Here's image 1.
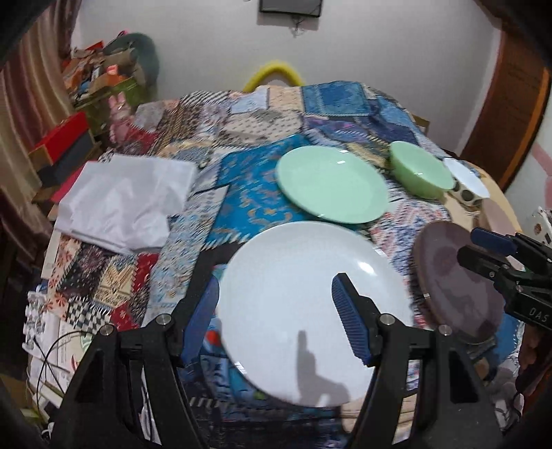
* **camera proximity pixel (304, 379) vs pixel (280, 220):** Pixel (304, 379)
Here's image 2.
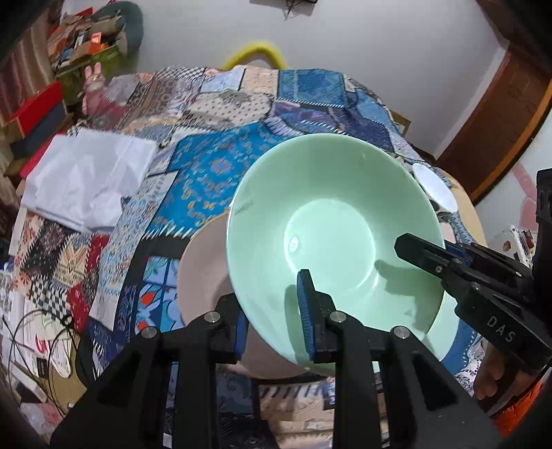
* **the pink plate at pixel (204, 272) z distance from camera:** 0.170 m
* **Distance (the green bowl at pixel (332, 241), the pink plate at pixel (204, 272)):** 0.108 m
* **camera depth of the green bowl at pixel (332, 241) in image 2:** 0.154 m
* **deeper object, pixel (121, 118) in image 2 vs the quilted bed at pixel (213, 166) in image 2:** Pixel (121, 118) in image 2
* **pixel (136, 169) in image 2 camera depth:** 0.413 m
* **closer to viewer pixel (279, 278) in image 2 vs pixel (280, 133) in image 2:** Pixel (279, 278) in image 2
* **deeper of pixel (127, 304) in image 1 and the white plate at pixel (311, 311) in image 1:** Pixel (127, 304) in image 1
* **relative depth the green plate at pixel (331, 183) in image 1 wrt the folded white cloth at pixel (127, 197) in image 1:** -0.128 m
